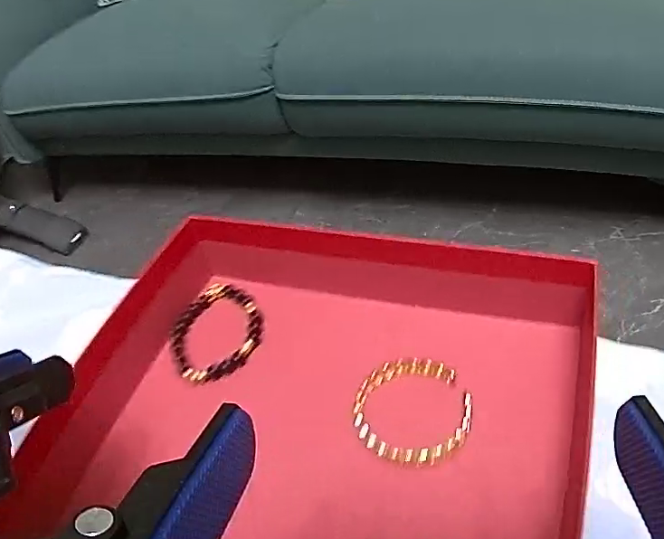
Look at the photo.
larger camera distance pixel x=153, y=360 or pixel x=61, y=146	pixel x=61, y=146
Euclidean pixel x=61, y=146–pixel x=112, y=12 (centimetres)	31.5
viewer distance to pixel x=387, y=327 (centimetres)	30.7
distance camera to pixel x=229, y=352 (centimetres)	31.5
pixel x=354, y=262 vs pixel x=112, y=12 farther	pixel x=112, y=12
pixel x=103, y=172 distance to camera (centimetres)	137.9
